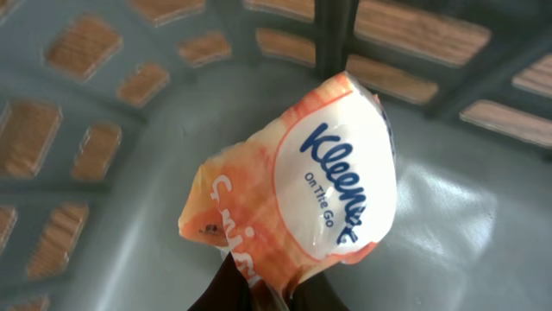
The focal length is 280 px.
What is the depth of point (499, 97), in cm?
6.4
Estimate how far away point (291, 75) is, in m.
0.100
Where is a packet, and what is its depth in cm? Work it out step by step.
Pixel: (291, 199)
Edge pixels: (256, 133), (340, 261)
Span in pixels = sqrt((340 - 256)^2 + (261 - 133)^2) = 153 px
Physical span ≈ 3.8 cm
Distance = focal length * physical span / span in pixels = 280 * 3.8 / 153 = 7.0 cm
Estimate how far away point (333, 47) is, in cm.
7.8
